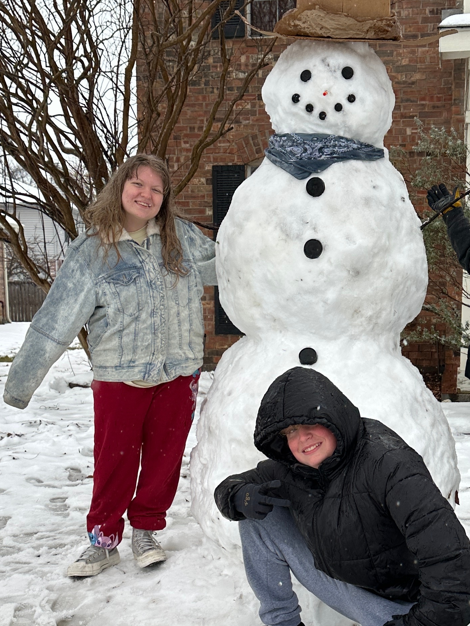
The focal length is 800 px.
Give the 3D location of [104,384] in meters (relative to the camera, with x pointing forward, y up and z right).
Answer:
(3.28, -0.30, -0.53)

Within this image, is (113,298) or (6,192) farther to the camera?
(6,192)

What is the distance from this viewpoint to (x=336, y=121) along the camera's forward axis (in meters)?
2.87

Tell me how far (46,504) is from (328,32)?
2802 millimetres

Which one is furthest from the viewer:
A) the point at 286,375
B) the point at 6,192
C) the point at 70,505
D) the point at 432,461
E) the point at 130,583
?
the point at 6,192

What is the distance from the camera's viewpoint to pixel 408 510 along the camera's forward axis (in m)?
1.94

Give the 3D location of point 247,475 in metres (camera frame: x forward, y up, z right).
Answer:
(2.37, -0.49, 0.04)

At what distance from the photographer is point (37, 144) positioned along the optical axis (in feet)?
19.2

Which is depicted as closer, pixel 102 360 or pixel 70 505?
pixel 102 360

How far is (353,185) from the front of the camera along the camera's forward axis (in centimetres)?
276

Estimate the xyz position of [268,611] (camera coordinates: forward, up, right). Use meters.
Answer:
(2.45, -0.95, 0.10)

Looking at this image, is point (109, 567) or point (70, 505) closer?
point (109, 567)

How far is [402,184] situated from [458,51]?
4.70m

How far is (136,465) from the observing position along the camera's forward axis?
3350 mm

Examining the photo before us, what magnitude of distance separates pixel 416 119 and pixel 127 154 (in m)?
3.20

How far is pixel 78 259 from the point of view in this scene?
3214 mm

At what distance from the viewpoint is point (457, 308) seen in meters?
7.47

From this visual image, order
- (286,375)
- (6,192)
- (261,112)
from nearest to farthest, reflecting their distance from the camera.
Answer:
(286,375), (6,192), (261,112)

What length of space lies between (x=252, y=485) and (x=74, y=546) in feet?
5.44

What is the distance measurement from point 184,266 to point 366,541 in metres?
1.58

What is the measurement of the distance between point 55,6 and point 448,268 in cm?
404

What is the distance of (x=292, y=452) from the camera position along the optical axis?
213cm

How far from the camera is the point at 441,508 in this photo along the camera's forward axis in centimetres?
193
